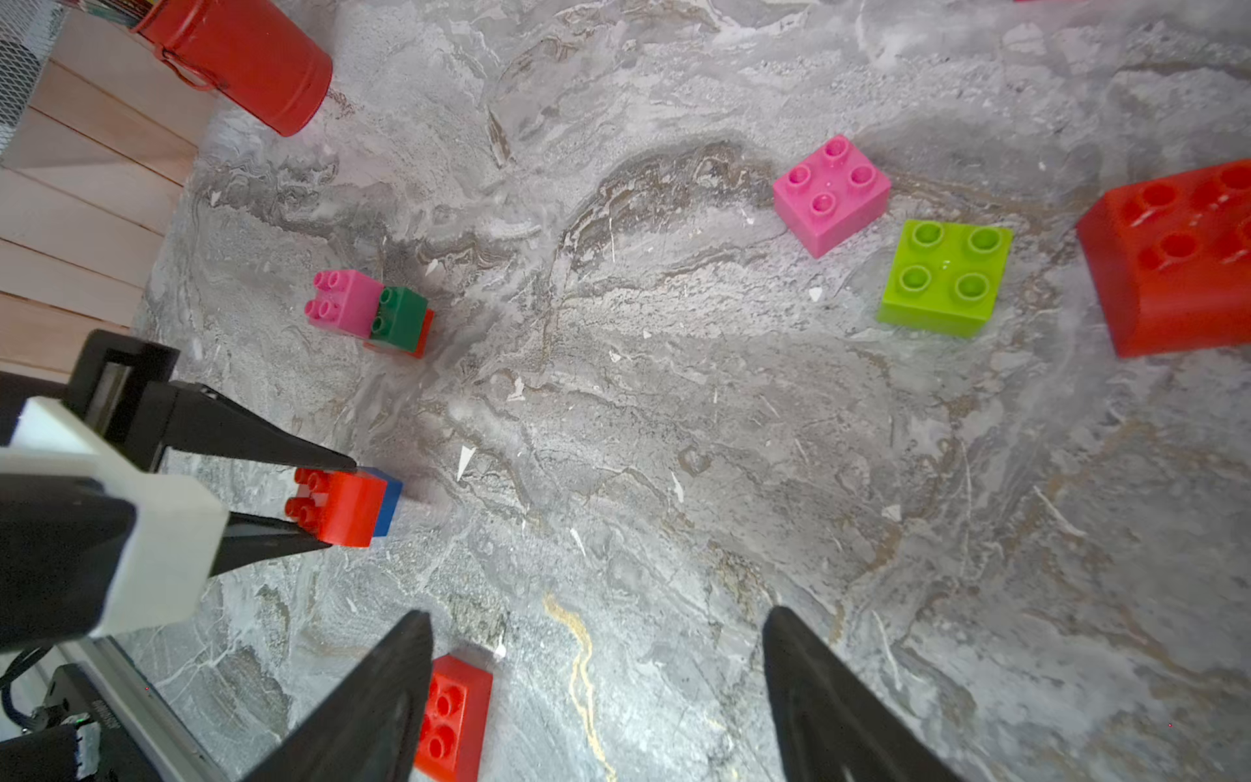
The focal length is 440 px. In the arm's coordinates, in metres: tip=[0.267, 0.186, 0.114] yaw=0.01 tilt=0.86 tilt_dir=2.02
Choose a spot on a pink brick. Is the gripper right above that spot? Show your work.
Pink brick: pixel (832, 193)
Spot straight below the gripper: (712, 584)
Offset right in the image ≈ 0.063 m
Offset up in the image ≈ 0.142 m
Image right, in the arm's axes = (cos(yaw), sin(yaw)) = (cos(0.01), sin(0.01)) = (1.000, 0.010)
Image up, in the arm's axes = (-sin(yaw), cos(yaw)) = (-0.010, 1.000)
Move = offset right * image right + offset up * image up = 0.063 * (1.000, 0.010) + 0.142 * (-0.010, 1.000) = (0.062, 0.143) m
New position = tip + move = (0.267, 0.186) + (0.062, 0.143) = (0.329, 0.329) m
Length of the move = sqrt(0.062^2 + 0.143^2) = 0.156 m
Lined up (within 0.02 m)? 0.156 >= 0.02, so no
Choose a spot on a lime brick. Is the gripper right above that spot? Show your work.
Lime brick: pixel (946, 277)
Spot straight below the gripper: (712, 584)
Offset right in the image ≈ 0.095 m
Offset up in the image ≈ 0.102 m
Image right, in the arm's axes = (cos(yaw), sin(yaw)) = (cos(0.01), sin(0.01)) = (1.000, 0.010)
Image up, in the arm's axes = (-sin(yaw), cos(yaw)) = (-0.010, 1.000)
Move = offset right * image right + offset up * image up = 0.095 * (1.000, 0.010) + 0.102 * (-0.010, 1.000) = (0.094, 0.103) m
New position = tip + move = (0.267, 0.186) + (0.094, 0.103) = (0.361, 0.289) m
Length of the move = sqrt(0.094^2 + 0.103^2) = 0.139 m
Lined up (within 0.02 m)? 0.139 >= 0.02, so no
